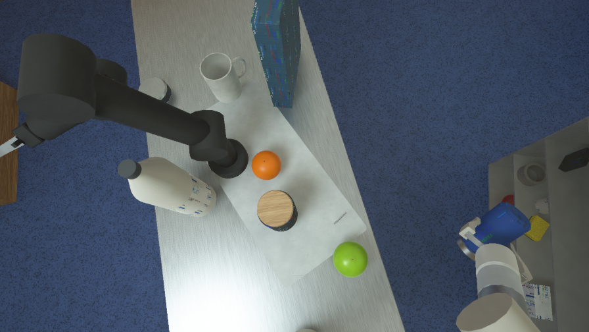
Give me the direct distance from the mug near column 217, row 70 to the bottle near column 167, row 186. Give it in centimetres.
41.7 cm
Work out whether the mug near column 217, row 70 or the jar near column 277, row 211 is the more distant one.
the mug
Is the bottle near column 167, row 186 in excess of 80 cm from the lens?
no
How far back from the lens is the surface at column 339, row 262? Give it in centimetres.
63.6 cm
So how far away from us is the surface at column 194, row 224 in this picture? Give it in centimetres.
74.3 cm
